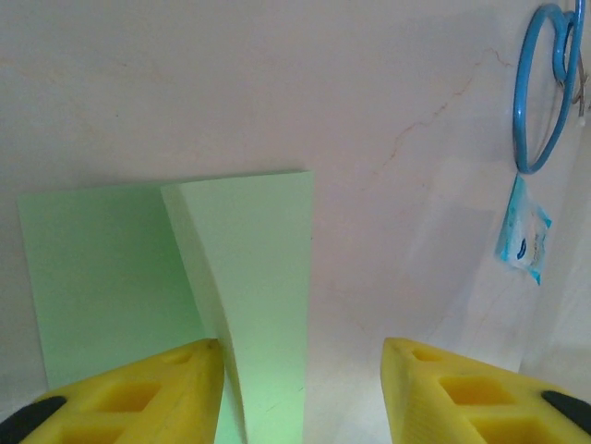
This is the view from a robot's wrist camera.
<question>What lateral offset do the fingertips have to make up to be aligned with the green paper at (243, 230)?</question>
<answer>0.8 inches left</answer>
<question>Would the gripper still be short of the green paper at (243, 230) after advancing 3 inches in the direction it points? Write 1 for yes and 0 for no.</question>
<answer>0</answer>
